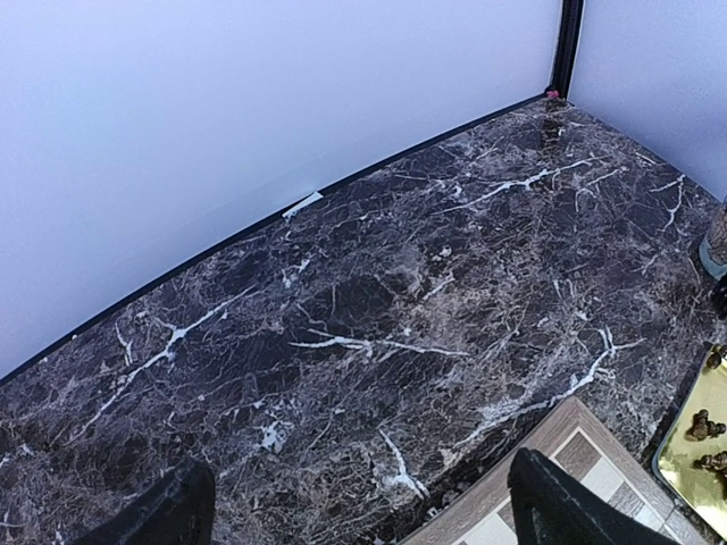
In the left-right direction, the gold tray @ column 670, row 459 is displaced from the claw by 0.283 m right.
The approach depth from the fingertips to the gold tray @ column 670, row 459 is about 0.093 m.
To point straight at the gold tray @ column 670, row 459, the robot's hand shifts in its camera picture down.
